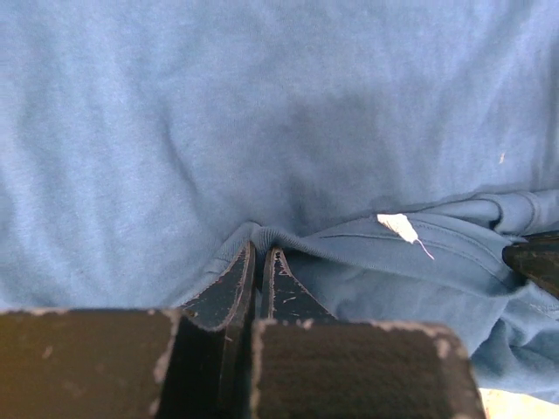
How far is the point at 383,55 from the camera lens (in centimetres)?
16.0

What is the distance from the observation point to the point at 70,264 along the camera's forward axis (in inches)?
5.92

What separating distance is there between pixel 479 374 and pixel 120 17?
0.245m

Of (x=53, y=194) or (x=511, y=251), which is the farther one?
(x=511, y=251)

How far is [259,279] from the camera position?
0.371 feet

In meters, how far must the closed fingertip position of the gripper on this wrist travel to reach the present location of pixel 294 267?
0.021

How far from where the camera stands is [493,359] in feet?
0.603

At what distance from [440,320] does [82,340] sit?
0.599 ft

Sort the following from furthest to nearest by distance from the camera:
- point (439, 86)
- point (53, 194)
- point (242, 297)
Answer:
point (439, 86) > point (53, 194) > point (242, 297)

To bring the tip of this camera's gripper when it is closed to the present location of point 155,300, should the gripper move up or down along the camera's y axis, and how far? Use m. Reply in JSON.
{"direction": "down", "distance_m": 0.024}

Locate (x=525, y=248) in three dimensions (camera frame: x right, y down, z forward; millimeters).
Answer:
(125, 19, 171)

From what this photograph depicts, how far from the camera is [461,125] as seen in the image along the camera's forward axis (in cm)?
17.4

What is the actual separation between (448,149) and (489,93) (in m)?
0.035

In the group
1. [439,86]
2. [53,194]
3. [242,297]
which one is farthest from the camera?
[439,86]

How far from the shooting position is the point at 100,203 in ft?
0.488

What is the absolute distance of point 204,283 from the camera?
0.159 metres

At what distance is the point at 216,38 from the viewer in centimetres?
14.4

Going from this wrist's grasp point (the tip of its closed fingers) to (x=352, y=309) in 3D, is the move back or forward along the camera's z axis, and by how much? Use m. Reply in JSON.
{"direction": "forward", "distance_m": 0.020}

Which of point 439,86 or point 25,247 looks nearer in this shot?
point 25,247

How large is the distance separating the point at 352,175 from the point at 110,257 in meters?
0.119

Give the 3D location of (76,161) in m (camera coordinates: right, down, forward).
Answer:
(-0.086, -0.021, 0.144)

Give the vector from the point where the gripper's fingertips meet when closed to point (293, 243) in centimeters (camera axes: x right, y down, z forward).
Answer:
(1.2, -0.3, 0.3)

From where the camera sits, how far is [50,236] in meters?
0.147

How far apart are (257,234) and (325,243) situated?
3.4 cm

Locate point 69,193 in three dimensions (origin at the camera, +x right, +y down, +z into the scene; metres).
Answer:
(-0.090, -0.008, 0.145)

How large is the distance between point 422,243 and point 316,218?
2.15 inches

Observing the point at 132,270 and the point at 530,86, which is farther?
the point at 530,86
